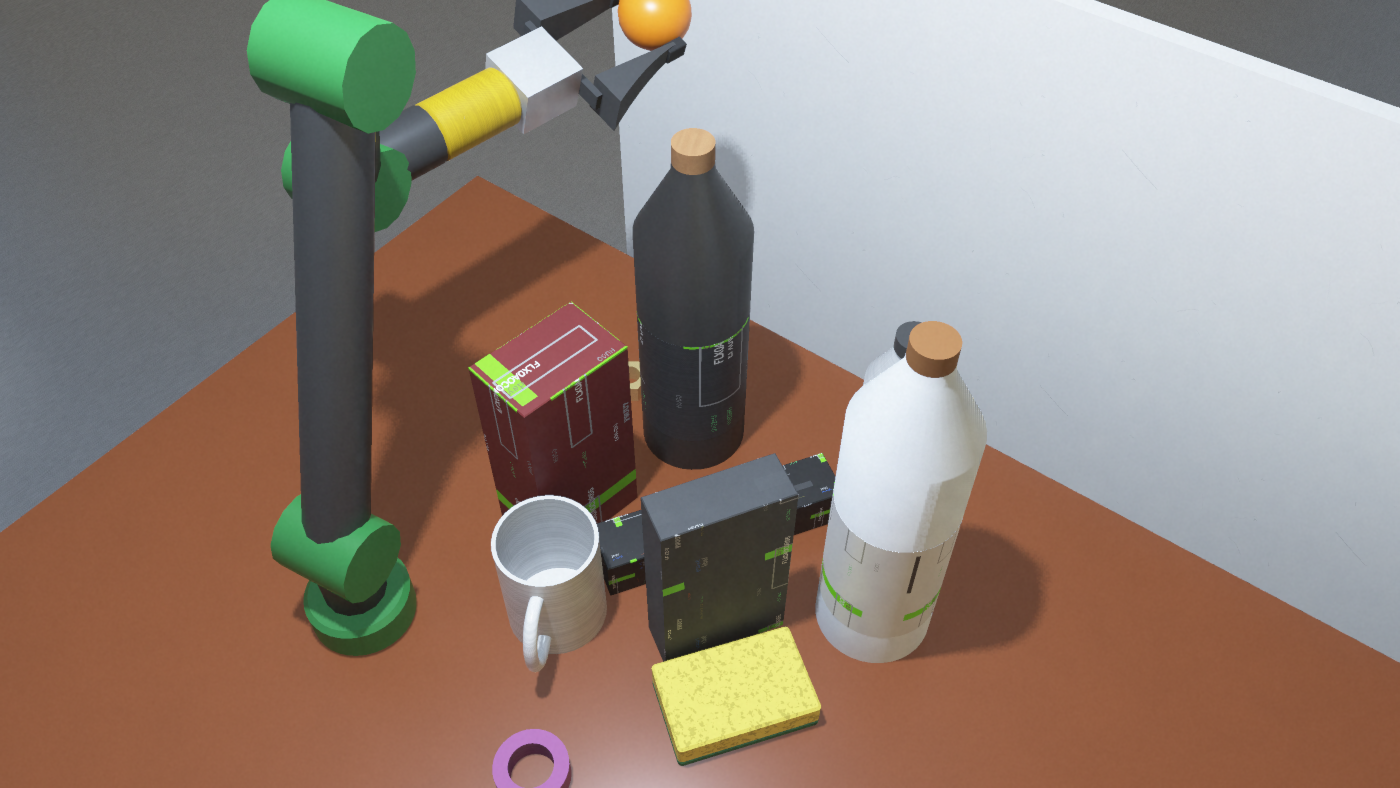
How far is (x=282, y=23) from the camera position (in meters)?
0.616

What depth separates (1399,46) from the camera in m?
2.521

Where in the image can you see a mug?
(550, 555)

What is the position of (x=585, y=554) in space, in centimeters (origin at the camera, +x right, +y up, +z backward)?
(-8.8, -12.3, -88.9)

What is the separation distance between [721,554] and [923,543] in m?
0.133

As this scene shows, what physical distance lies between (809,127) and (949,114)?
175 mm

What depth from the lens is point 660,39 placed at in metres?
0.939

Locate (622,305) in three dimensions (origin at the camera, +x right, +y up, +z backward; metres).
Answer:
(-0.074, 0.085, -1.112)

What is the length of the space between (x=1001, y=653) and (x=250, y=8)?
2.371 meters

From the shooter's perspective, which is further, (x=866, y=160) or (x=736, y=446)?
(x=866, y=160)

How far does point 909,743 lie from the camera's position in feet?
2.731

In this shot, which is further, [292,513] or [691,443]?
[691,443]

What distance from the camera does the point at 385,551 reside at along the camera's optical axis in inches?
32.48

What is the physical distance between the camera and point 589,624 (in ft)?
2.841

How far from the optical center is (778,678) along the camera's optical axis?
834 millimetres

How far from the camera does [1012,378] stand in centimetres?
129.5

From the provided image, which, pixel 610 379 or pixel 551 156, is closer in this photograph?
pixel 610 379

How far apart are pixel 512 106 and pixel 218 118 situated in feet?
5.673
